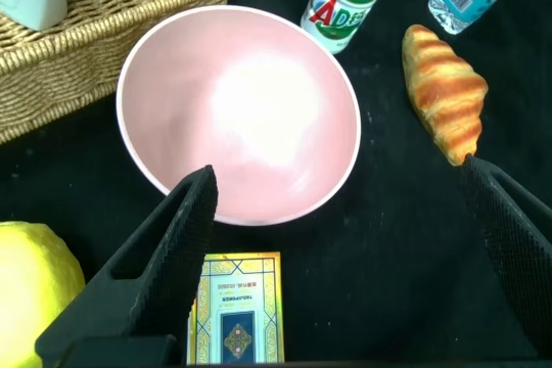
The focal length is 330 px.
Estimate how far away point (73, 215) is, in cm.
21.3
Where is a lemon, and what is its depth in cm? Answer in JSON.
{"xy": [37, 277], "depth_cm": 15.7}
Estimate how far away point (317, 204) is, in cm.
20.1
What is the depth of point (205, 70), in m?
0.24
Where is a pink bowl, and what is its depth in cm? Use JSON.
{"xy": [237, 98], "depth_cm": 26.3}
